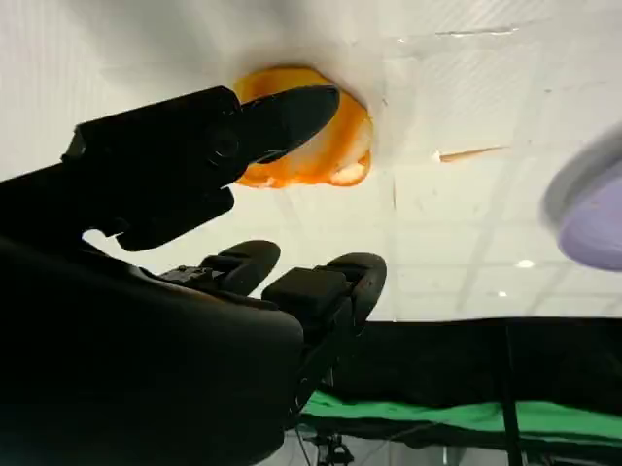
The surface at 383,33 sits 186 millimetres from the camera.
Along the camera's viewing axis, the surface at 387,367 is 822 millimetres out.
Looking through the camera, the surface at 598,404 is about 704 millimetres away.
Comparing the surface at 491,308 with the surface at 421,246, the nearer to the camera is the surface at 421,246.
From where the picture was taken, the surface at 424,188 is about 290 millimetres away.
